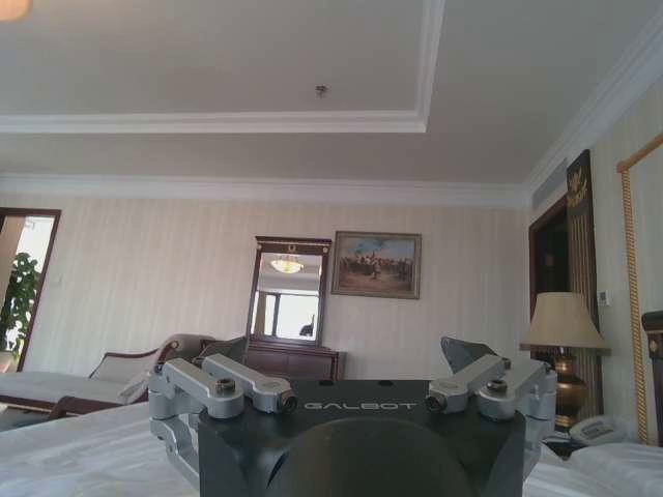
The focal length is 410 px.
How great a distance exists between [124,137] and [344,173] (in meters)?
1.858

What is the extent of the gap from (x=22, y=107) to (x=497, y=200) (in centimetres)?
399.2

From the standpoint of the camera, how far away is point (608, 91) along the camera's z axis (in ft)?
7.165

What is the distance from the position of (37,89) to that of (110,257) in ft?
5.444

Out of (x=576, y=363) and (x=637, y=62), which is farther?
(x=576, y=363)

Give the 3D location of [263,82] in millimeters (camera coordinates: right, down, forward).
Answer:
(-415, -1097, 2630)

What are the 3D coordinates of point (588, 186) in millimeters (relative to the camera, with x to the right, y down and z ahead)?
(1536, -378, 2375)

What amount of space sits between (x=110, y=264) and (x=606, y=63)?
4216mm

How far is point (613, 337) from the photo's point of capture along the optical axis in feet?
6.650

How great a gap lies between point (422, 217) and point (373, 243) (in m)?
0.494

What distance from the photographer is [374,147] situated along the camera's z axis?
313.3 cm

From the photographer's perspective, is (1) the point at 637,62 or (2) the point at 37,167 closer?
(1) the point at 637,62

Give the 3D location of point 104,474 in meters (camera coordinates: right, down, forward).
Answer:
(-0.477, 0.478, 0.858)

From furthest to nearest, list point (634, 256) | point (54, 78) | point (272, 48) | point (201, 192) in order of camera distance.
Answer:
point (201, 192)
point (54, 78)
point (272, 48)
point (634, 256)

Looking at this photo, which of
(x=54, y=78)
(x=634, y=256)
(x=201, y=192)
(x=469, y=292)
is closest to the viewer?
(x=634, y=256)

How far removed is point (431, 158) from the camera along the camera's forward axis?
10.651ft

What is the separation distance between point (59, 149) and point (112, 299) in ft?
4.782

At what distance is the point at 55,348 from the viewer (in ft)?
12.728

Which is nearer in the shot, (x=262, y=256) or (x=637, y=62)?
(x=637, y=62)

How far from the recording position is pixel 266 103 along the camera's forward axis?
2856mm

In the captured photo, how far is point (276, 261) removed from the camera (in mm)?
3726

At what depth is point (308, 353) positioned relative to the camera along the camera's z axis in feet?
10.147

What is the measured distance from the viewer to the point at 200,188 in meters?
4.058
